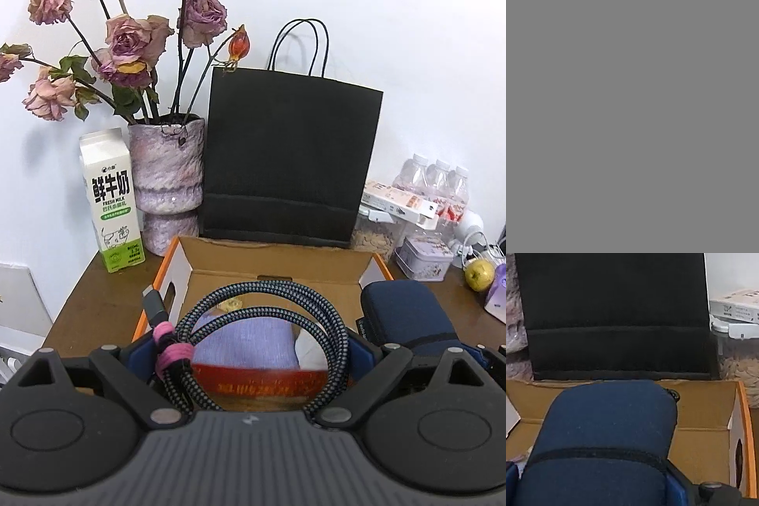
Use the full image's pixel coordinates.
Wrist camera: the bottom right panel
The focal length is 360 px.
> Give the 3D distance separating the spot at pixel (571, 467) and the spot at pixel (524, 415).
16 inches
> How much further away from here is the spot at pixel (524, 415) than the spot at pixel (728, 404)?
by 3 inches
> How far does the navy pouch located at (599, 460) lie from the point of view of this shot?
Estimated at 5 inches.
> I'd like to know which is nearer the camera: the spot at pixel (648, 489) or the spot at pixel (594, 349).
The spot at pixel (648, 489) is nearer.
